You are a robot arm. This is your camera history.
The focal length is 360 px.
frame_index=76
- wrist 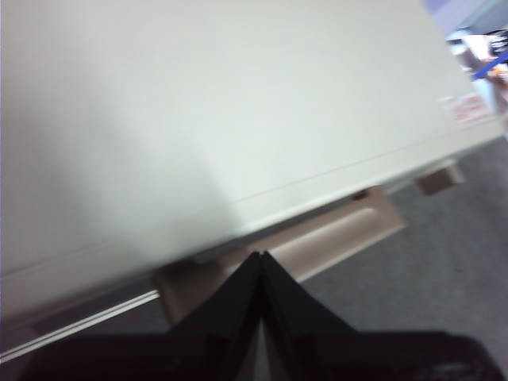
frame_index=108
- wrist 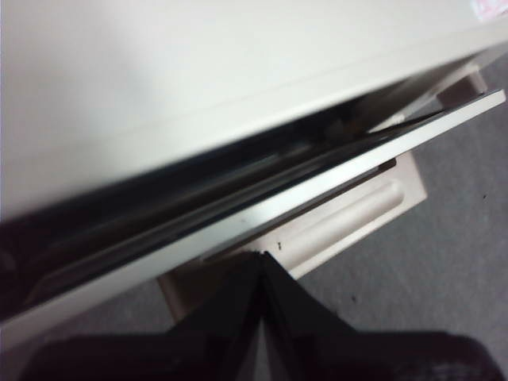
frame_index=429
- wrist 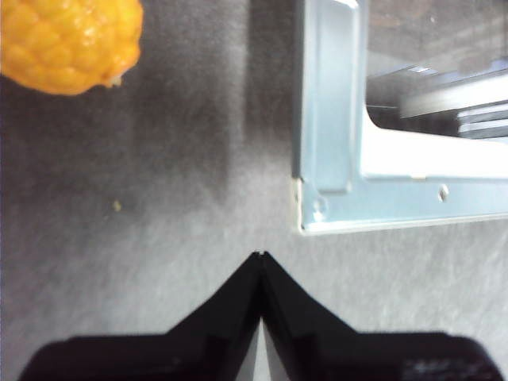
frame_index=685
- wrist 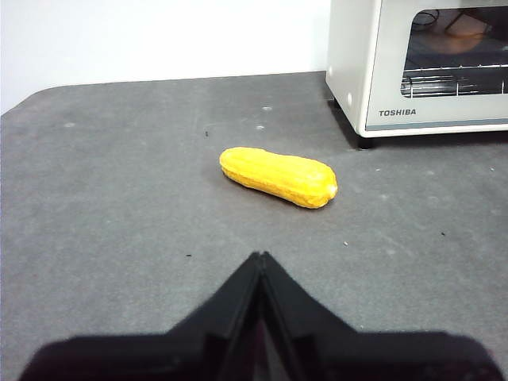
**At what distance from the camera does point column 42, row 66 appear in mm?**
687

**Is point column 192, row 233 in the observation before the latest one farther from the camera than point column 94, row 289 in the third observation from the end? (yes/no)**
yes

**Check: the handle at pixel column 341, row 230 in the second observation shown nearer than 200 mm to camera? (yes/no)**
yes

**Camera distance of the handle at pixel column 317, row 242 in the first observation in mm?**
170

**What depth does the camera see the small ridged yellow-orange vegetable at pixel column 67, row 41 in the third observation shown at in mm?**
100

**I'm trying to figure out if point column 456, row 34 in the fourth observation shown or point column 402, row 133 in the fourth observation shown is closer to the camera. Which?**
point column 456, row 34 in the fourth observation shown

